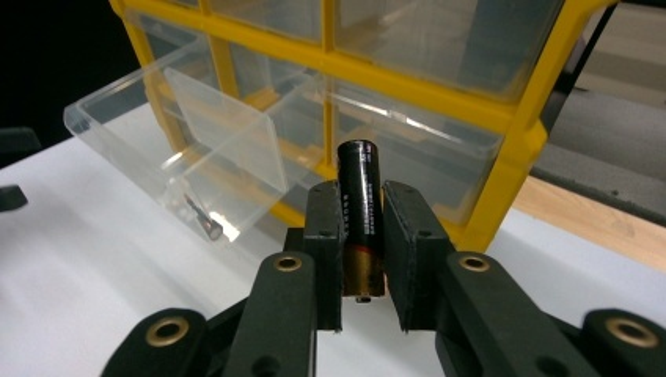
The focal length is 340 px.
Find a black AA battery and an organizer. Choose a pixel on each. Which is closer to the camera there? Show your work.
Black AA battery: at (358, 183), depth ≈ 11.3 cm
Organizer: at (274, 79), depth ≈ 27.2 cm
Comparison: 11.3 < 27.2
Closer to the camera: black AA battery
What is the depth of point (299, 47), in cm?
22.9
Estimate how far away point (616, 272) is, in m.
0.346
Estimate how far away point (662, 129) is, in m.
1.553
